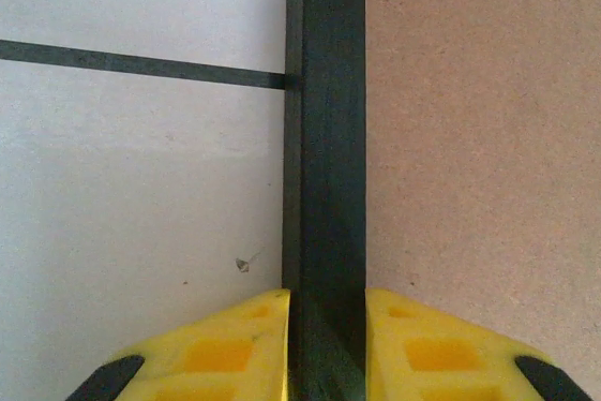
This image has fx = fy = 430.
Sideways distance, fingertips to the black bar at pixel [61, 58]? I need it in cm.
About 5.5 cm left.
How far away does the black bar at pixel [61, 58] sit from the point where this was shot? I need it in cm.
Depth: 8.7 cm.
